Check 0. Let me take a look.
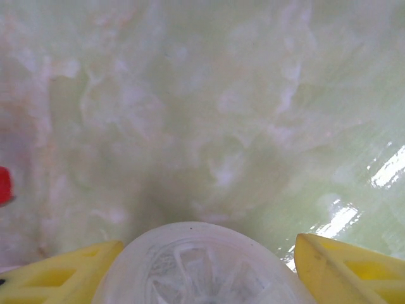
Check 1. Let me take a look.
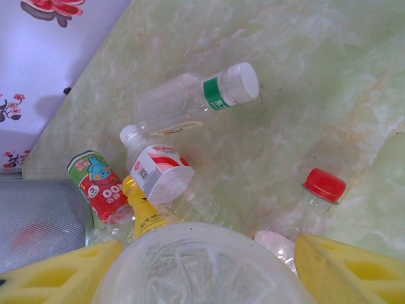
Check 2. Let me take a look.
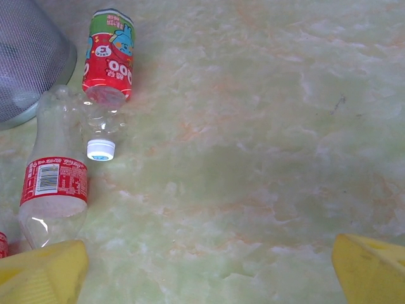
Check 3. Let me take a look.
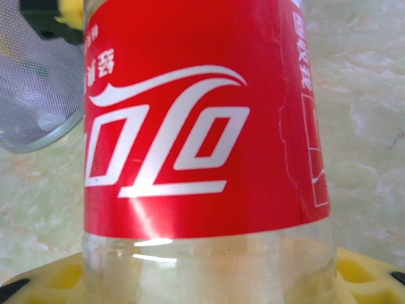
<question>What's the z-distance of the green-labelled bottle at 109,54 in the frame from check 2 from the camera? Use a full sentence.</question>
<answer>The green-labelled bottle at 109,54 in the frame from check 2 appears at a camera distance of 310 mm.</answer>
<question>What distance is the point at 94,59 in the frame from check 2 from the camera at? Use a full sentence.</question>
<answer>From the lens, the point at 94,59 in the frame from check 2 is about 306 mm away.</answer>
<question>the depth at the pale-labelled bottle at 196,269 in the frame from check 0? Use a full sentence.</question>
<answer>The depth of the pale-labelled bottle at 196,269 in the frame from check 0 is 84 mm.</answer>
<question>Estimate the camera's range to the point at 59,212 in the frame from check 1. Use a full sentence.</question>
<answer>Seen from the camera, the point at 59,212 in the frame from check 1 lies at a depth of 449 mm.</answer>
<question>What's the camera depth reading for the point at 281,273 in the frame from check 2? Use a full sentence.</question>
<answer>The z-distance from the camera to the point at 281,273 in the frame from check 2 is 206 mm.</answer>
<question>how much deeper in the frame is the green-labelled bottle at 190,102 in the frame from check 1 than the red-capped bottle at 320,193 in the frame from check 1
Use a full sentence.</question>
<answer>Measured from the camera, the green-labelled bottle at 190,102 in the frame from check 1 sits behind the red-capped bottle at 320,193 in the frame from check 1 by 80 mm.</answer>
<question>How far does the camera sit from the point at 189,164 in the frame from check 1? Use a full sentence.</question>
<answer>In camera coordinates, the point at 189,164 in the frame from check 1 has a depth of 343 mm.</answer>
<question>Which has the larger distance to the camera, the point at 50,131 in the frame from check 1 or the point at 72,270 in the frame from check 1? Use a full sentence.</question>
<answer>Checking the point at 50,131 in the frame from check 1 against the point at 72,270 in the frame from check 1, the farther from the camera turns out to be the point at 50,131 in the frame from check 1.</answer>
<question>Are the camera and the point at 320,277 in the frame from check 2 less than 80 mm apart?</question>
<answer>No</answer>
